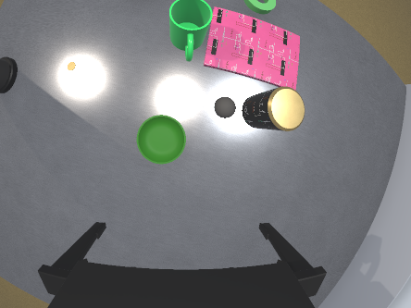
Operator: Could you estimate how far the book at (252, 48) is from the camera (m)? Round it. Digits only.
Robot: 0.36
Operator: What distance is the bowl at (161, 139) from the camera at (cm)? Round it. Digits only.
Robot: 37
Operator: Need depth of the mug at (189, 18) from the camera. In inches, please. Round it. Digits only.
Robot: 13
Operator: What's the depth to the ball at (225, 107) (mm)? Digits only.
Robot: 345
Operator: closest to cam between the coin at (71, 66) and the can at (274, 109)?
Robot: can
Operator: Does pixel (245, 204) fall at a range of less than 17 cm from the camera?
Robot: No.
